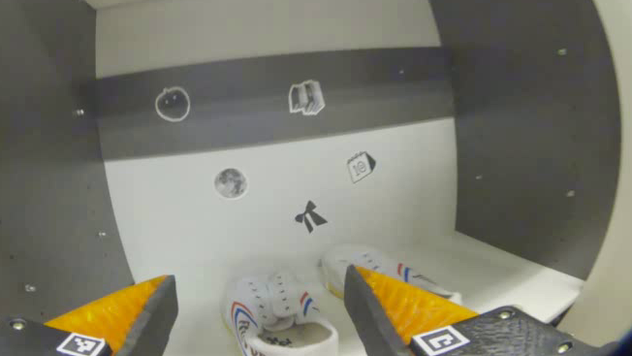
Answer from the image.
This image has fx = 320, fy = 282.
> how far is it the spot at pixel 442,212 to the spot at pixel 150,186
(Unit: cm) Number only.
47
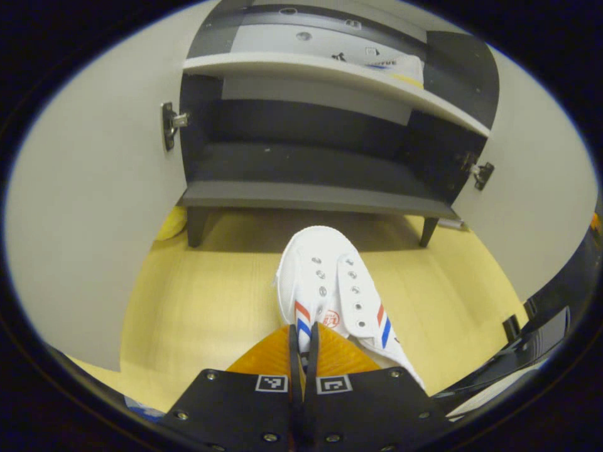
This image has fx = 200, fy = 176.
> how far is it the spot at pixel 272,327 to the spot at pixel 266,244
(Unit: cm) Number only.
12
